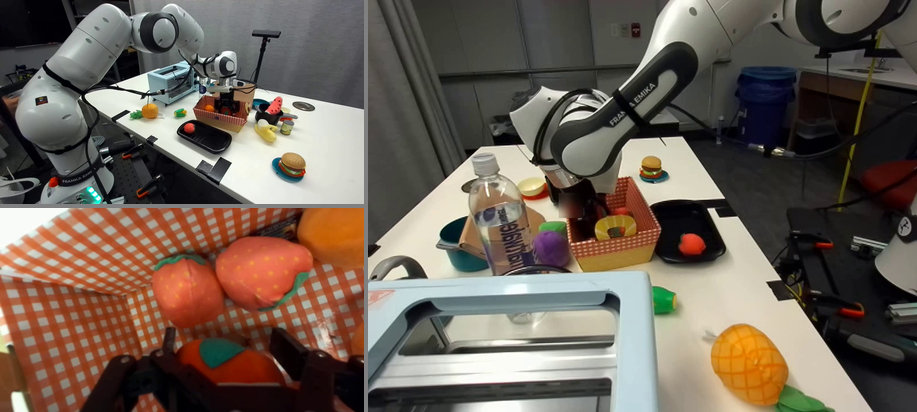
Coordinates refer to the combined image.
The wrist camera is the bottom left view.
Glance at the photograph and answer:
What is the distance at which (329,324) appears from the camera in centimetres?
16.1

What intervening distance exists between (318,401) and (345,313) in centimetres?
11.5

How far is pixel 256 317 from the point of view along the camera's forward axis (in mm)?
176

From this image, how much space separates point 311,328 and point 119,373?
0.148 m

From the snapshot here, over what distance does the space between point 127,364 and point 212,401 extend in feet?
0.166

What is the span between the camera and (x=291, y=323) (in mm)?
169

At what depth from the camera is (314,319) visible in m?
0.164

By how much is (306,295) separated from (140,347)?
155 millimetres

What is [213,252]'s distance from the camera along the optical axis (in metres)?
0.180

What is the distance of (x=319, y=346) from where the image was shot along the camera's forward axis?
16.3 cm

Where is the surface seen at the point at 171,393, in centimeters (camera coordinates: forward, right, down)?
(10.4, -0.6, 4.2)

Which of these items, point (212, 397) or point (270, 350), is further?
point (270, 350)

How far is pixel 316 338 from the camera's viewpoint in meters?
0.164

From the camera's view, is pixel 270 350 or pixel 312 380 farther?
pixel 270 350

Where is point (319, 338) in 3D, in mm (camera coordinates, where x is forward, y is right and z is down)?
(164, 107, 22)

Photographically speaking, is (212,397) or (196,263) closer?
(212,397)

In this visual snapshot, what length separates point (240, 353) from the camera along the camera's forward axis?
12.7 cm
